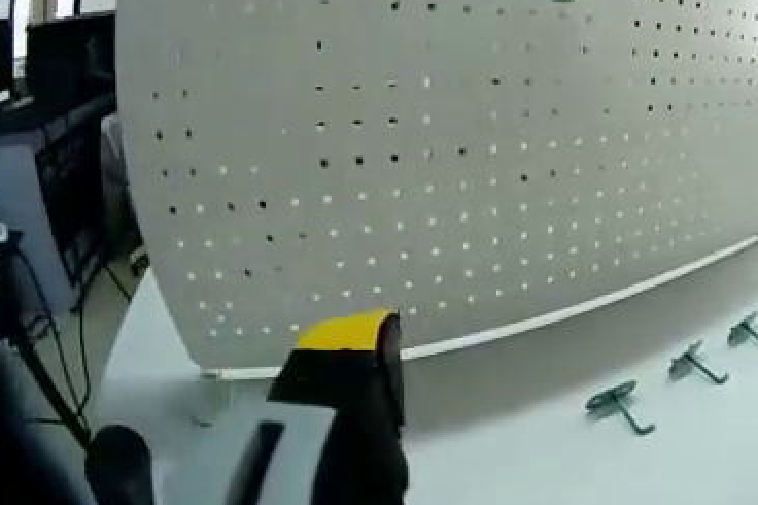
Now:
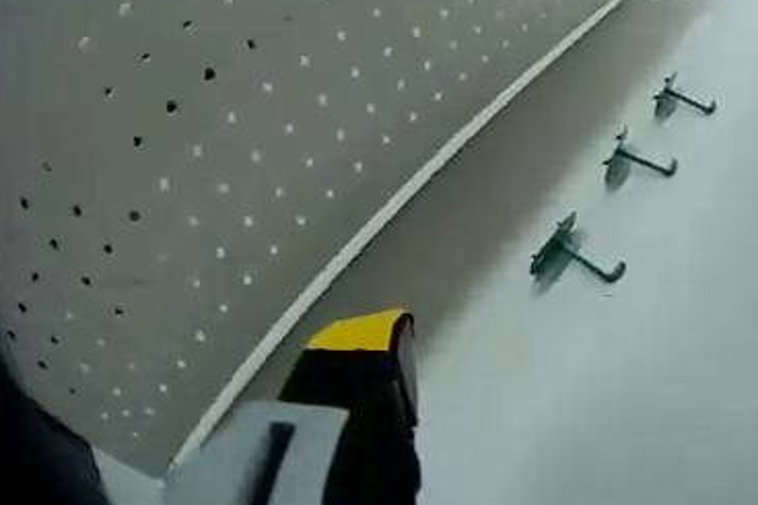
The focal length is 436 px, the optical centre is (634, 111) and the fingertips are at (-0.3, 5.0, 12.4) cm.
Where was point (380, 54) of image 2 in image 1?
[517, 207]
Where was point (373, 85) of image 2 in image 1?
[505, 227]
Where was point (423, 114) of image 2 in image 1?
[535, 264]
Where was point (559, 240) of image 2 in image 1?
[616, 395]
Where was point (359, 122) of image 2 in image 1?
[484, 247]
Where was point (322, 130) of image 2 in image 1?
[455, 238]
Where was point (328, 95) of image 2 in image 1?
[469, 216]
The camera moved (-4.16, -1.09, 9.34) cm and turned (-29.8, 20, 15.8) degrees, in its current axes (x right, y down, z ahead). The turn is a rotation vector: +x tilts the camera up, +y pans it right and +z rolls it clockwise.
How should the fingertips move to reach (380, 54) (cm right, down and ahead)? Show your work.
Same point in image 1: (517, 207)
Lens distortion: too large to triangulate
Depth by eye ≈ 22.6 cm
Right of the camera ≈ -15.1 cm
Down from the camera ≈ -3.4 cm
Offset = (right, down, depth) − fingertips = (-15.1, -3.4, 22.6) − (-0.3, 5.0, 12.4) = (-14.8, -8.4, 10.2) cm
Would the fingertips close on that exact spot? no
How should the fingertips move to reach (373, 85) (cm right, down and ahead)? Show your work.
Same point in image 1: (505, 227)
Lens distortion: too large to triangulate
Depth by eye ≈ 22.7 cm
Right of the camera ≈ -15.6 cm
Down from the camera ≈ -1.6 cm
Offset = (right, down, depth) − fingertips = (-15.6, -1.6, 22.7) − (-0.3, 5.0, 12.4) = (-15.3, -6.6, 10.3) cm
Would the fingertips close on that exact spot? no
